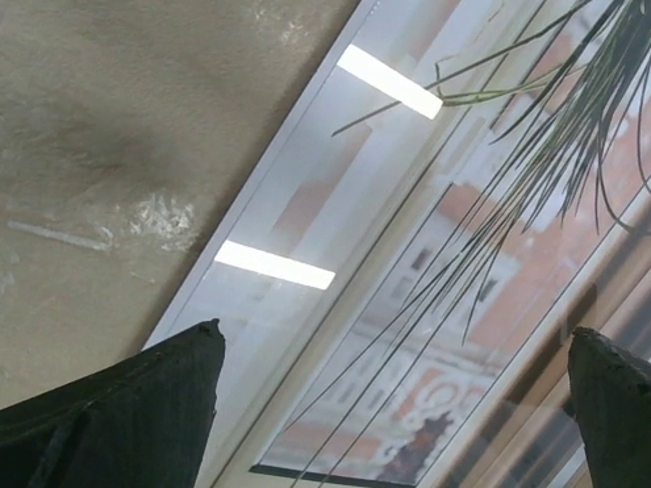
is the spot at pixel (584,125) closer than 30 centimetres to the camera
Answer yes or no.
yes
